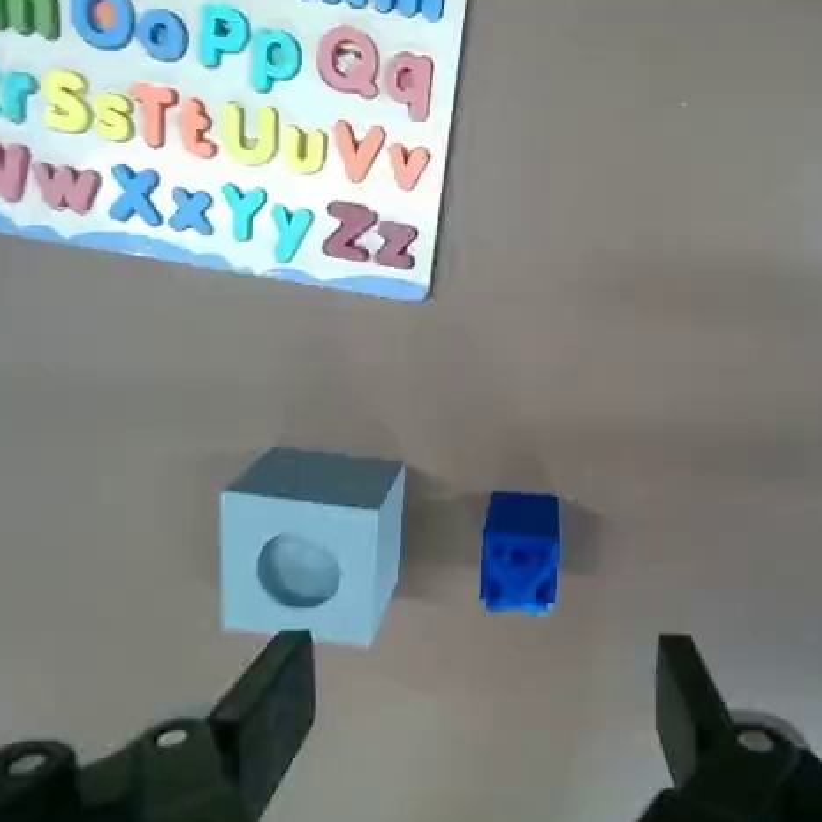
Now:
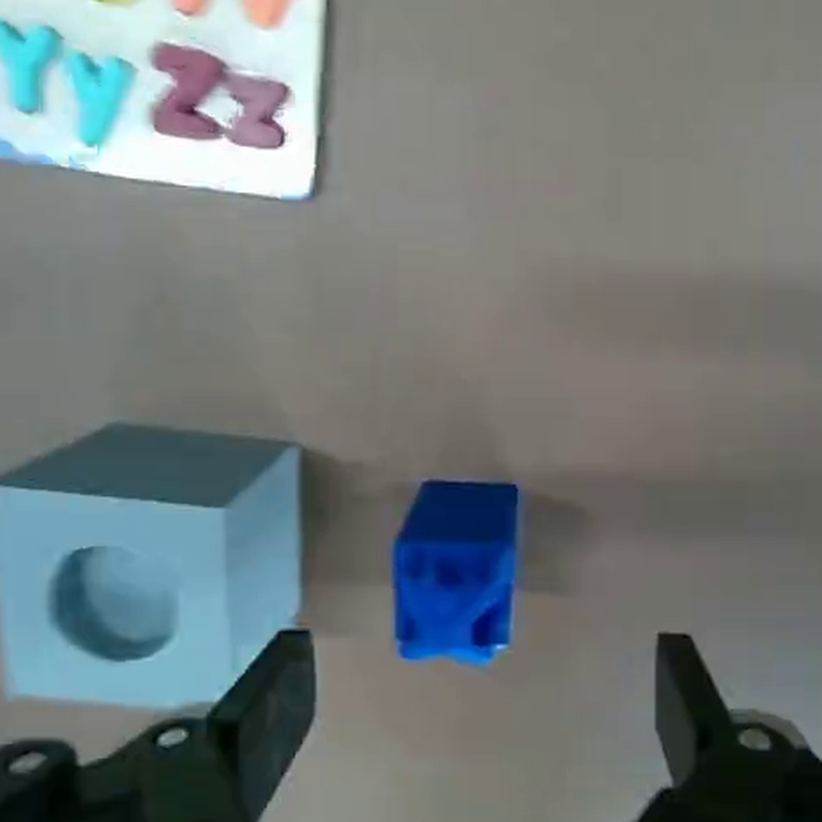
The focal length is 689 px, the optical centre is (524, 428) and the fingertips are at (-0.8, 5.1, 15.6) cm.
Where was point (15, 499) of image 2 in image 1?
[239, 500]
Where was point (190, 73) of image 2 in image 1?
[353, 219]
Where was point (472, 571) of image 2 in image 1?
[535, 554]
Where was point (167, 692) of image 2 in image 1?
[325, 630]
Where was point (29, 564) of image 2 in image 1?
[246, 545]
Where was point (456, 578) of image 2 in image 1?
[525, 558]
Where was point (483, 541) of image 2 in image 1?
[539, 536]
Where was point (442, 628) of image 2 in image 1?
[517, 590]
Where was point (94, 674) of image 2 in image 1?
[281, 616]
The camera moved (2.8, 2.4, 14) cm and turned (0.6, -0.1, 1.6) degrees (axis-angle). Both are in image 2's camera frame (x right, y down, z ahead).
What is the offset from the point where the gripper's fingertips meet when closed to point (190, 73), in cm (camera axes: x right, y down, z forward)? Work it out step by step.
In image 1: (353, 219)
Lens distortion: small
With the camera's turn undone = (353, 219) rotated by (-0.6, 0.1, -1.6) degrees = (349, 232)
Disparity in x = 349 - 190 = 159 px
Pixels from centre = 349 - 524 = -175 px
Depth = (focal length * move right - pixels from centre * move ahead) / disparity = (689 * 2.8 - (-175) * 14) / 159 = (1929.2 - (-2450)) / 159 = 4379.2 / 159 = 27.5 cm
Right of the camera ~ -13.5 cm
Down from the camera ~ -14.4 cm
From the fingertips = (right, down, depth) - fingertips = (-13.5, -14.4, 27.5) - (-0.8, 5.1, 15.6) = (-12.7, -19.5, 11.9) cm
Would closing now pinch that exact spot? no
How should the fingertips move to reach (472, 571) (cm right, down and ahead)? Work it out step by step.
In image 1: (535, 554)
Lens distortion: small
With the camera's turn undone = (535, 554) rotated by (-0.6, 0.1, -1.6) degrees = (540, 561)
Disparity in x = 540 - 472 = 68 px
Pixels from centre = 540 - 524 = 16 px
Depth = (focal length * move right - pixels from centre * move ahead) / disparity = (689 * 2.8 - 16 * 14) / 68 = (1929.2 - 224) / 68 = 1705.2 / 68 = 25.1 cm
Right of the camera = (x - centre x) * depth / focal length = (472 - 524) * 25.1 / 689 = -1.9 cm
Down from the camera = (y - centre y) * depth / focal length = (571 - 428) * 25.1 / 689 = 5.2 cm
From the fingertips = (right, down, depth) - fingertips = (-1.9, 5.2, 25.1) - (-0.8, 5.1, 15.6) = (-1.1, 0.1, 9.5) cm
Would closing now pinch that exact spot? no
